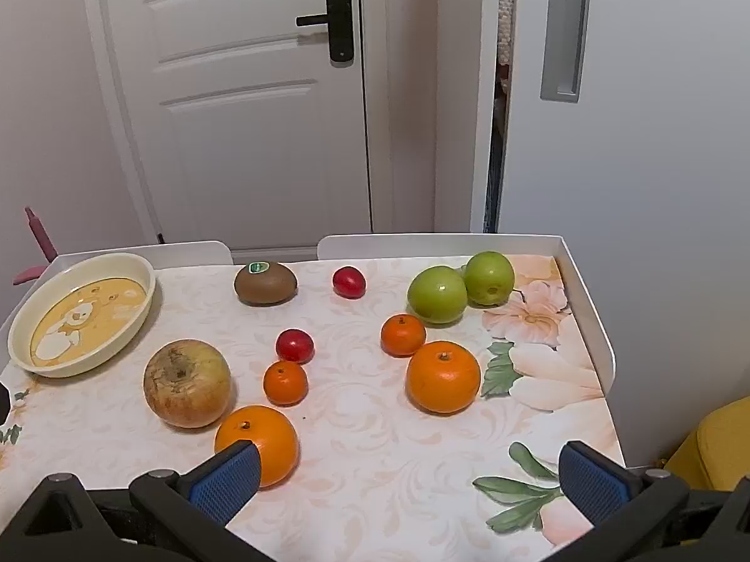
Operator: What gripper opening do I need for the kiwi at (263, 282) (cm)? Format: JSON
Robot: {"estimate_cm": 4.4}
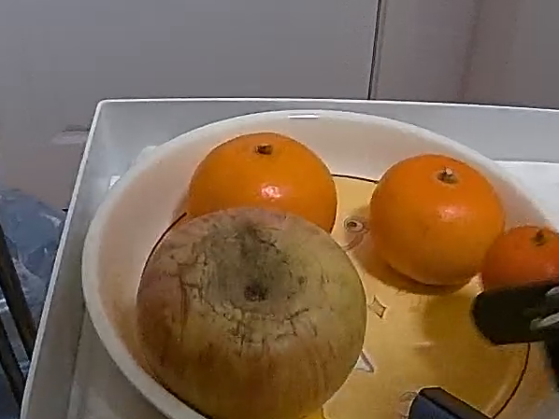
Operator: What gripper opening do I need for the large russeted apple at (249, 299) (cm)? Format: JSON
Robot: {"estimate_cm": 7.0}
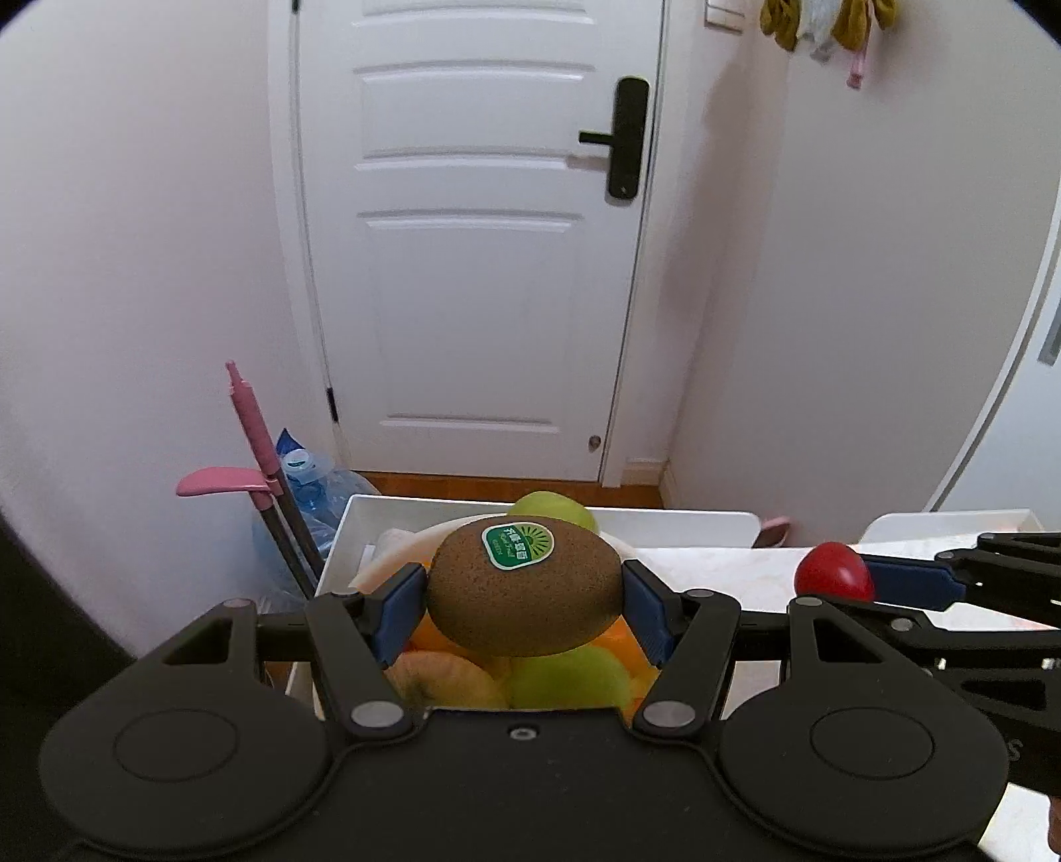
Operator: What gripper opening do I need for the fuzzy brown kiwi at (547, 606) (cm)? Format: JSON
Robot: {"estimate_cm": 5.5}
